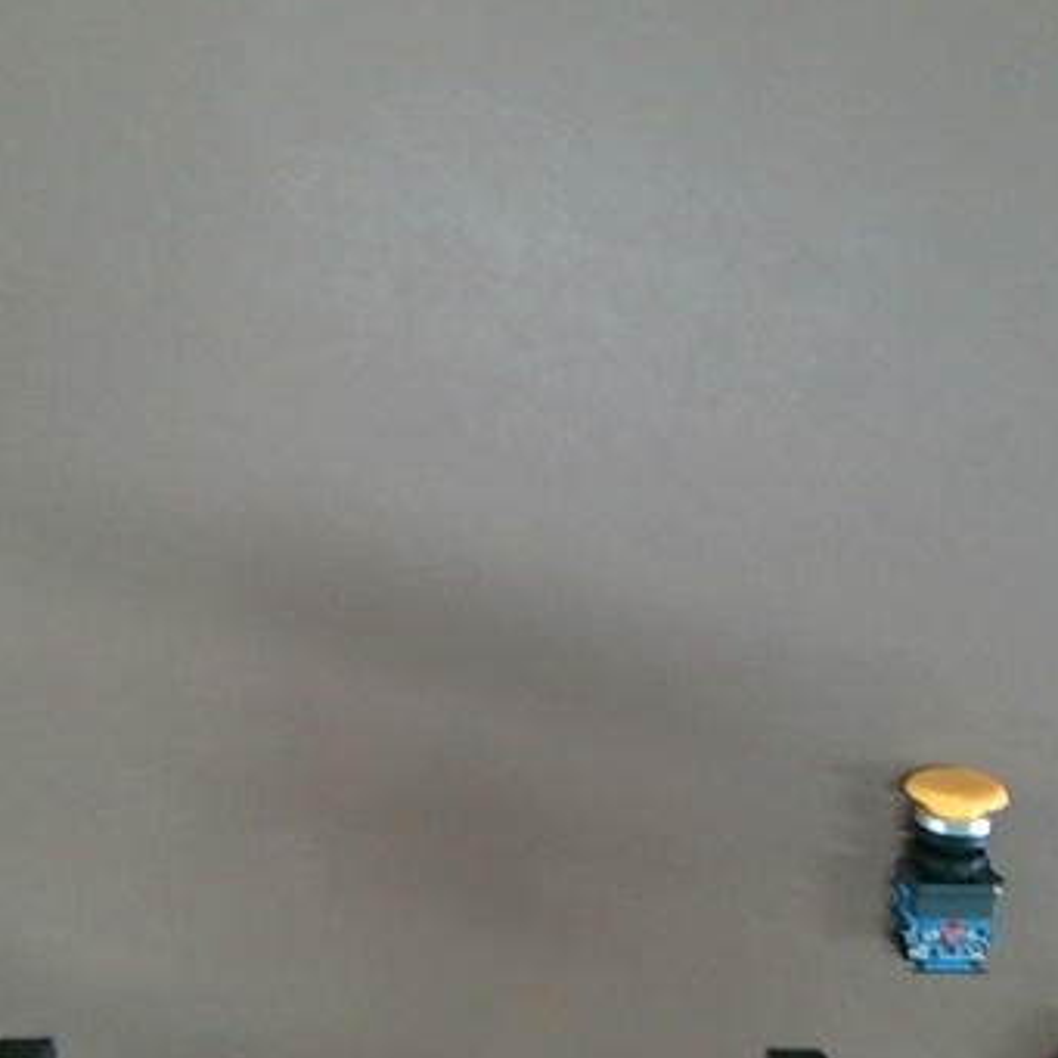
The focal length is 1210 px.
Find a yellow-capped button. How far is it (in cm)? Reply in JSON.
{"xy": [950, 792], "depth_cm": 48.2}
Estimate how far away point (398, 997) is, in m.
0.528
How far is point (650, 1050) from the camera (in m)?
0.531
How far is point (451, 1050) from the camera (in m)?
0.532
